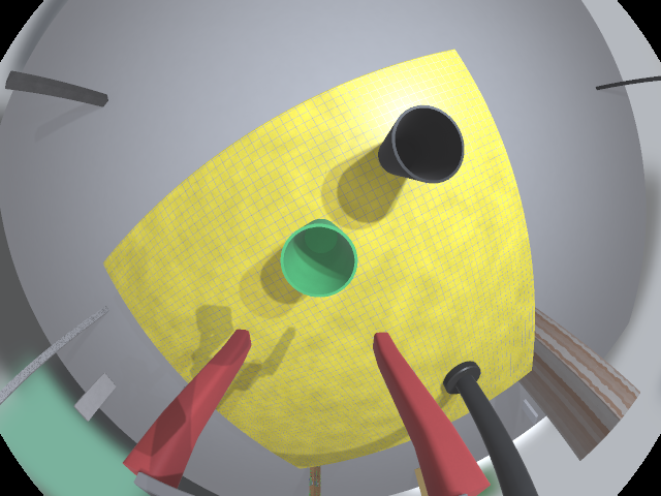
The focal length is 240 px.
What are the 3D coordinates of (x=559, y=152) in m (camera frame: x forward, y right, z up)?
(1.021, 1.647, 0.688)

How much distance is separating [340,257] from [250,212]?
0.146 meters

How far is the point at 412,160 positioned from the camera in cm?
30.3

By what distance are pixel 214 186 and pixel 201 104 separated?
41.47 inches

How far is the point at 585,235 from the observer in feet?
3.892

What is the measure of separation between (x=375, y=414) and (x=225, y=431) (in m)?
2.106

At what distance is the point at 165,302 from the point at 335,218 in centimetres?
34.6

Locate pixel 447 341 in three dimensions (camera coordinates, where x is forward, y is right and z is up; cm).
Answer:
(39.0, 22.5, -17.9)

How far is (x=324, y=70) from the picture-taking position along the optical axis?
3.067 ft

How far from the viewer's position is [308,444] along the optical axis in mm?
476

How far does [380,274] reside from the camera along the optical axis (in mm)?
349

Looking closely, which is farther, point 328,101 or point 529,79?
point 529,79

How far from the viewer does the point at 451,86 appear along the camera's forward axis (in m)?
0.274

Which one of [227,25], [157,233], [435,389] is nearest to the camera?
[157,233]

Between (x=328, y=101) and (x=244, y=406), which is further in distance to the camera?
(x=244, y=406)

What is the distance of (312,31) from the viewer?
864 mm

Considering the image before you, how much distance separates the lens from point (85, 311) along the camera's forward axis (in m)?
1.275

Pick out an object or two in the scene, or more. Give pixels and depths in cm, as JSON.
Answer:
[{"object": "cup", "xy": [319, 259], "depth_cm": 31.2}]
